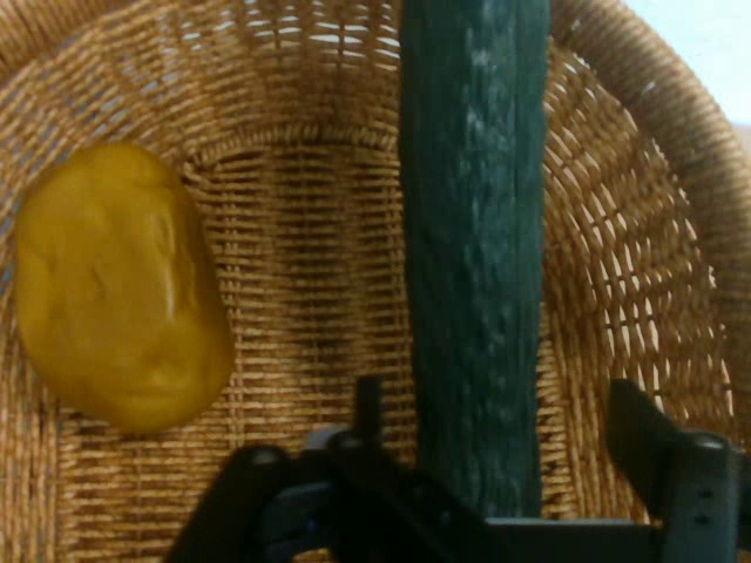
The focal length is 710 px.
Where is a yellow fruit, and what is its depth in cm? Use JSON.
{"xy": [123, 327], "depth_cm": 20.4}
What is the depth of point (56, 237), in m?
0.21
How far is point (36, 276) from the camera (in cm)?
20.7
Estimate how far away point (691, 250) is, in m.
0.21
